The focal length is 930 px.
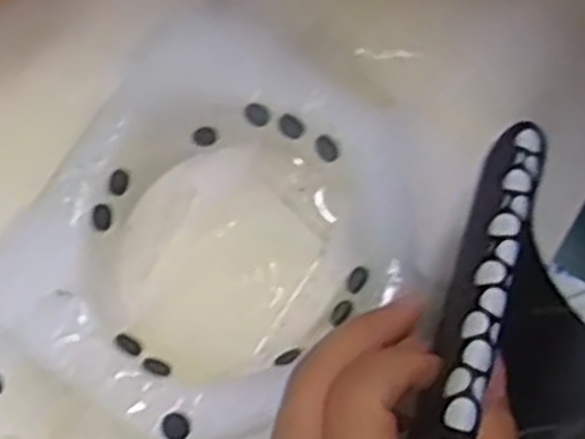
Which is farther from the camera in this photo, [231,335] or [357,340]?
[231,335]

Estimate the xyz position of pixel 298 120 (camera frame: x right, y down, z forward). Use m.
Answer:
(0.002, -0.037, 0.353)

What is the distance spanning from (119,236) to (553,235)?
0.197 metres

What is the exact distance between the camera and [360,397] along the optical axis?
0.259 m

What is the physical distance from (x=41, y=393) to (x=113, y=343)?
4.6 cm

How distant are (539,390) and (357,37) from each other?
0.537 feet

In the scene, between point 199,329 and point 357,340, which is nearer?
point 357,340

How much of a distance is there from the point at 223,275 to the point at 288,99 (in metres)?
0.074

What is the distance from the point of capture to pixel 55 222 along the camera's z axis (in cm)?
34.1

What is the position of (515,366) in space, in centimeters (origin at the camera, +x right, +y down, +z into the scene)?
(8.5, 5.6, 35.5)

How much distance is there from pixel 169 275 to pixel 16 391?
0.073m

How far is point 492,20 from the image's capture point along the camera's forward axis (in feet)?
1.240

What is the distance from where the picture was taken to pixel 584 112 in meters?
0.392

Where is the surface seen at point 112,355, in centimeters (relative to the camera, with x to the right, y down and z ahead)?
(-6.3, 4.8, 32.9)

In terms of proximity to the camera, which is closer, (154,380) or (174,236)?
(154,380)

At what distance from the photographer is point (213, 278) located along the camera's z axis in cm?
36.9

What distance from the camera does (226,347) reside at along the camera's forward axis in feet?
1.173

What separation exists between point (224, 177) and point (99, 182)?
0.055 m

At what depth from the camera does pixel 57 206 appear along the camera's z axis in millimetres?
344

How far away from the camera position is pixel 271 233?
376mm

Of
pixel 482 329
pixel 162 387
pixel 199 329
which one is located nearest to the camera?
pixel 482 329

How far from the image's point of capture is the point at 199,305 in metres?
0.365

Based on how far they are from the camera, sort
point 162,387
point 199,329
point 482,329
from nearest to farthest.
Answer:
point 482,329 < point 162,387 < point 199,329
